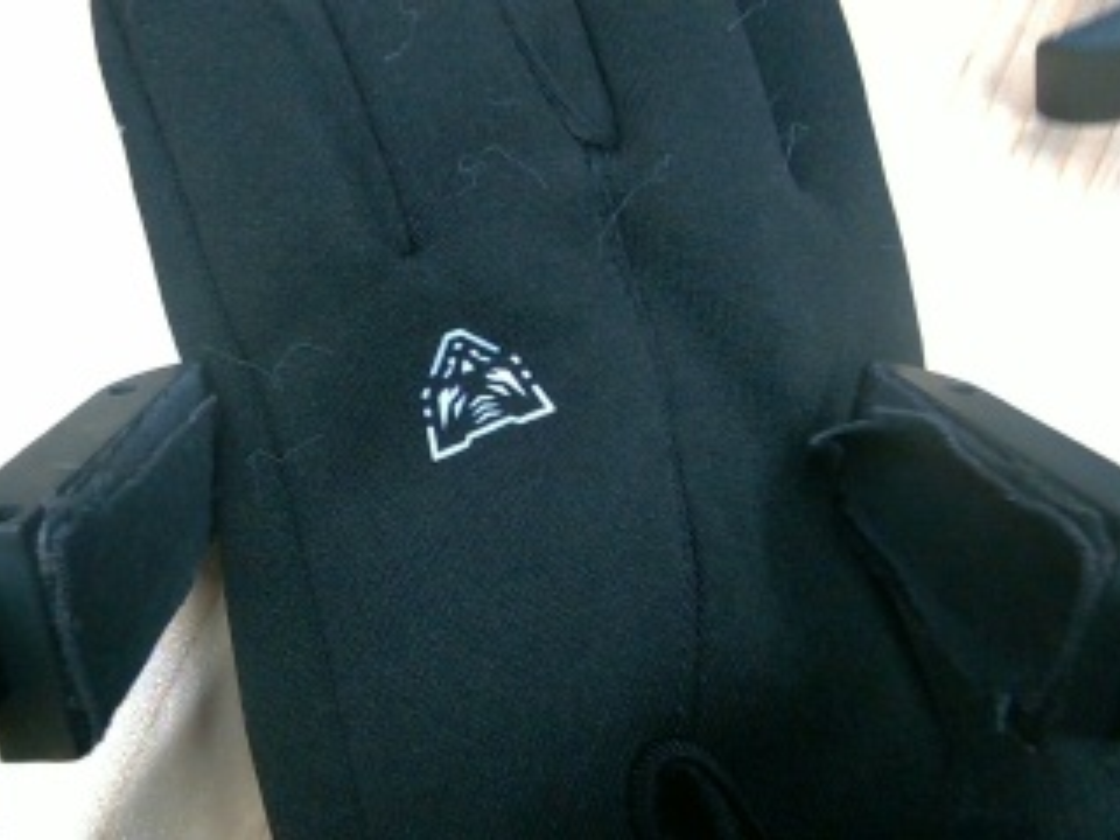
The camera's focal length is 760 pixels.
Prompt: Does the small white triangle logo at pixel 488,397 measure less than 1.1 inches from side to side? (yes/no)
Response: yes

